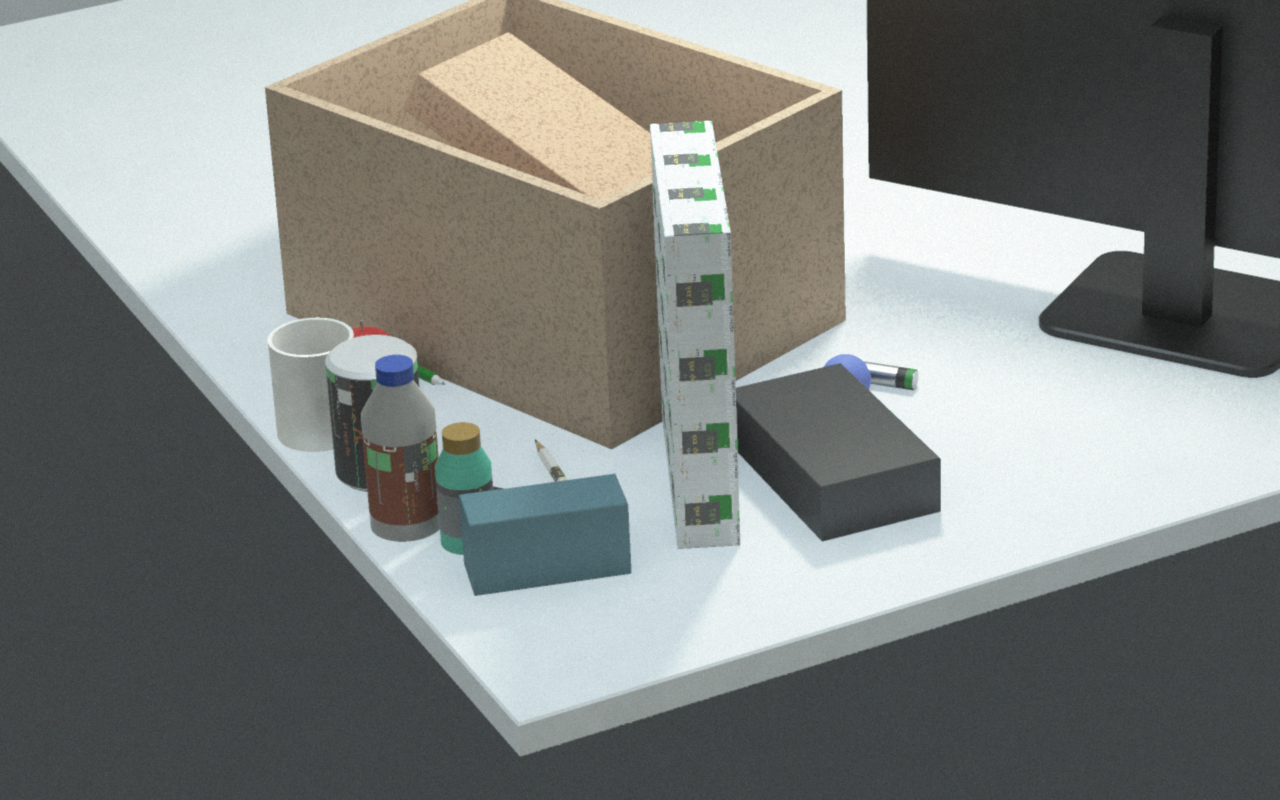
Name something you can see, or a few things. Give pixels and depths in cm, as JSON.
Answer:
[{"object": "block", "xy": [545, 534], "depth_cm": 280.4}]

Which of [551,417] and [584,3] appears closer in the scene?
[551,417]

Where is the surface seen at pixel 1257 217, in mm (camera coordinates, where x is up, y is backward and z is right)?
(155, -3100, 525)

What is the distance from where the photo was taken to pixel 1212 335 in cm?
313.0

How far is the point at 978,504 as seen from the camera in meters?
2.911

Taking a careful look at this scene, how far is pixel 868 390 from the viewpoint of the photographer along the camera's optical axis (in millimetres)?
2982

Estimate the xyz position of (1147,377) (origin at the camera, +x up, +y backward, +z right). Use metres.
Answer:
(0.019, -3.089, 0.430)

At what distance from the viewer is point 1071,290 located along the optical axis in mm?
3217

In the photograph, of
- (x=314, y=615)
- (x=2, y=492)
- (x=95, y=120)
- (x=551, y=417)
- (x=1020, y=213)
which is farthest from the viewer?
(x=2, y=492)

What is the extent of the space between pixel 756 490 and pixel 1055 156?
1.486ft

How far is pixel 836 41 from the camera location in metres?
3.764

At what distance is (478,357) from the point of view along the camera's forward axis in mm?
3092

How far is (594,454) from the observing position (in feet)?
9.873

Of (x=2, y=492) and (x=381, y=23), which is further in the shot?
(x=2, y=492)

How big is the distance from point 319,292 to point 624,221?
389 mm

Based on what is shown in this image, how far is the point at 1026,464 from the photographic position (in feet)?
9.728

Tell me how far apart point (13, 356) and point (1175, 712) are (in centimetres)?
165.5

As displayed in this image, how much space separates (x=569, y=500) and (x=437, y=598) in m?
0.127
